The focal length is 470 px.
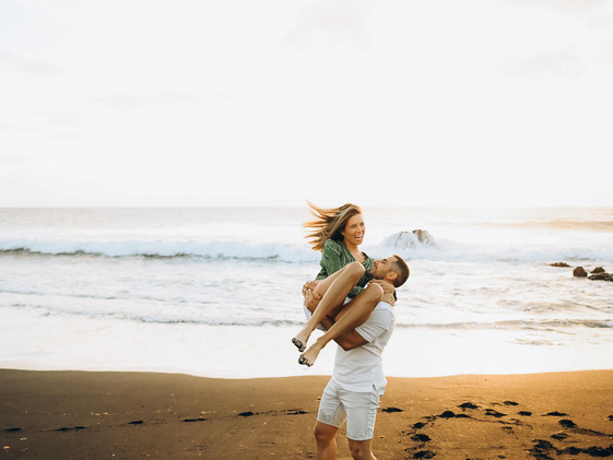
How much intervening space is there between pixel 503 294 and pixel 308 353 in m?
12.5

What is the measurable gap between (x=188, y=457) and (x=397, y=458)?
1828 millimetres

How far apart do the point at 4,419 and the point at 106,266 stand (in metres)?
15.8

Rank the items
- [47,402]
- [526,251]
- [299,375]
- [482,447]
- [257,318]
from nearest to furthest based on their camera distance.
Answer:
1. [482,447]
2. [47,402]
3. [299,375]
4. [257,318]
5. [526,251]

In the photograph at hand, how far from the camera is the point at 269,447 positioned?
14.0ft

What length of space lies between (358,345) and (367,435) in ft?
1.88

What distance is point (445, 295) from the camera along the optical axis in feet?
44.4

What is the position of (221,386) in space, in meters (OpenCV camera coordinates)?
(-1.10, 2.02, 5.93)

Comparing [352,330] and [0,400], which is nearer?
[352,330]

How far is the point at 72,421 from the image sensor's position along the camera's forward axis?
4.69 metres

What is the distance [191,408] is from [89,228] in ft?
137

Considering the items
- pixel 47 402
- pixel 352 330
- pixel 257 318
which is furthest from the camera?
pixel 257 318

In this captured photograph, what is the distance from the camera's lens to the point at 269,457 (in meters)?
4.09

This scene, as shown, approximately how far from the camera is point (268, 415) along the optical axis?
501cm

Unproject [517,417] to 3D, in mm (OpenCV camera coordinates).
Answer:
(2220, 1993, 5081)

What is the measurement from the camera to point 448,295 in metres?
13.5

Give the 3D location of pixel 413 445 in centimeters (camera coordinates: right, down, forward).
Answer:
(98, 200, 438)

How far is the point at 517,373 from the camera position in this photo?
6.84m

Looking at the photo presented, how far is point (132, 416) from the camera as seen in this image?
4.87 m

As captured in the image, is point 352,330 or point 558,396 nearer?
point 352,330

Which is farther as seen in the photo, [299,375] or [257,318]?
[257,318]

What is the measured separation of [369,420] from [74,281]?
14784mm

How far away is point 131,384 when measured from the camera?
5911 millimetres
